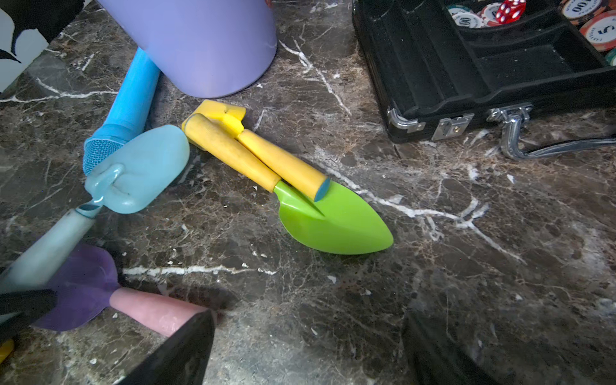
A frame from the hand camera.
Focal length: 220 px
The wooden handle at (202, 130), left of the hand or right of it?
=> With the gripper as reference, the wooden handle at (202, 130) sits to the left.
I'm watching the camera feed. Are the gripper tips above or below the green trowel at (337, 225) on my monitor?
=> The gripper tips appear below the green trowel at (337, 225) in the 2D image.
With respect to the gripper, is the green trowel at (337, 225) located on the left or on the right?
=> The lateral correction needed for the green trowel at (337, 225) is to the right.
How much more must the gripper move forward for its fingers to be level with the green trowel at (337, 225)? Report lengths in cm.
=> The axial distance from the jaws to the green trowel at (337, 225) is 10.0 cm.
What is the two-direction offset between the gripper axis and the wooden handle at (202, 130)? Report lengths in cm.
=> The alignment correction needed for the wooden handle at (202, 130) in gripper coordinates is 10.6 cm left and 4.7 cm up.
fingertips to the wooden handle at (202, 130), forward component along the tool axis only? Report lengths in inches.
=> The fingertips would draw even with the wooden handle at (202, 130) after a forward move of 6.3 in.
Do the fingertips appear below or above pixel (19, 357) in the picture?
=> In the picture, the fingertips are above pixel (19, 357).
